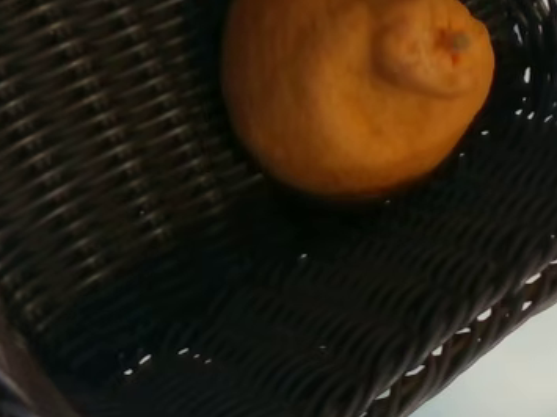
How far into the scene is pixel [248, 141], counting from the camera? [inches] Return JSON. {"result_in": 12.1}
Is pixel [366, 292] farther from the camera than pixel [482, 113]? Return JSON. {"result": false}
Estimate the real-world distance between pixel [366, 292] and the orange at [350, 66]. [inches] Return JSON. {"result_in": 3.1}
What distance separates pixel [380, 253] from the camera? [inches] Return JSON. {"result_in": 12.0}
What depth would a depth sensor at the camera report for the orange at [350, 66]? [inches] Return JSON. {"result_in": 11.0}
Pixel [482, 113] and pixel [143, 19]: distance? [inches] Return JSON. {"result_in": 6.4}
